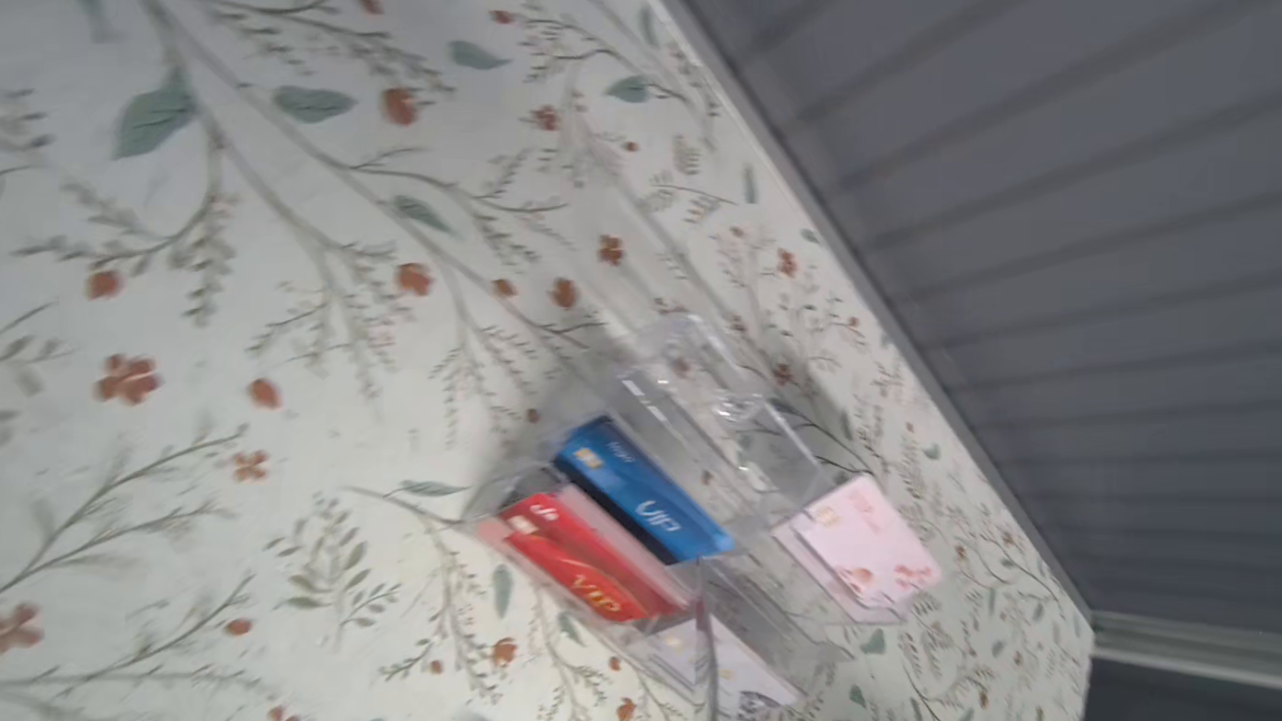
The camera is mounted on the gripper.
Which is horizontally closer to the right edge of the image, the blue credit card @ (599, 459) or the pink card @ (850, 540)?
the pink card
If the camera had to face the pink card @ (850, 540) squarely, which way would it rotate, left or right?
right
